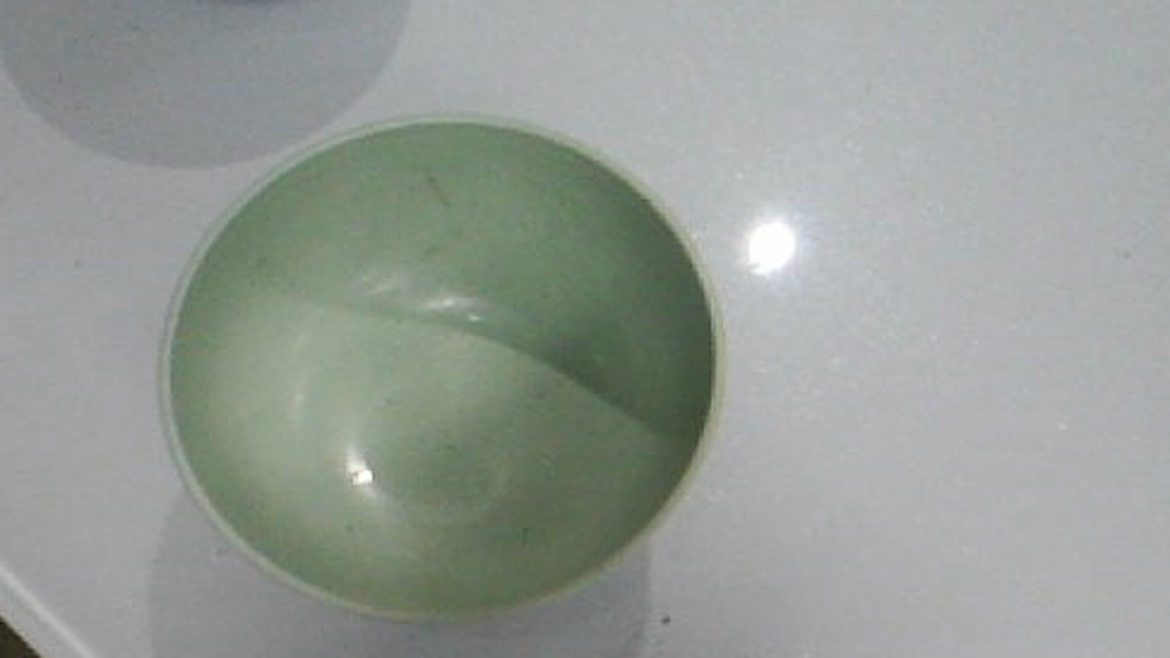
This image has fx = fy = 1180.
> Is the green bowl's width under 290mm?
yes
> Find the depth of the green bowl.
From the lens, the green bowl is about 323mm away.
